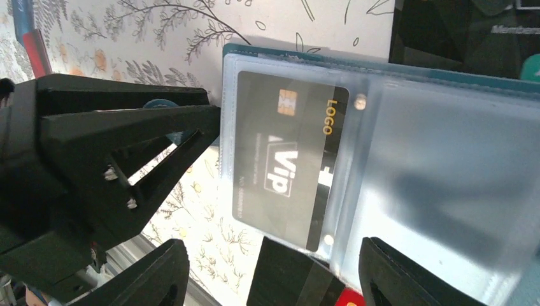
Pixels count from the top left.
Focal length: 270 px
To aim the arm at the black VIP card at (291, 109), jog it 0.6 cm right and 3.7 cm up.
You point straight at the card holder at (430, 178) after moving 5.4 cm right and 2.3 cm up.
The fingertips would come level with the black VIP card at (291, 109) after a forward move of 4.9 cm.
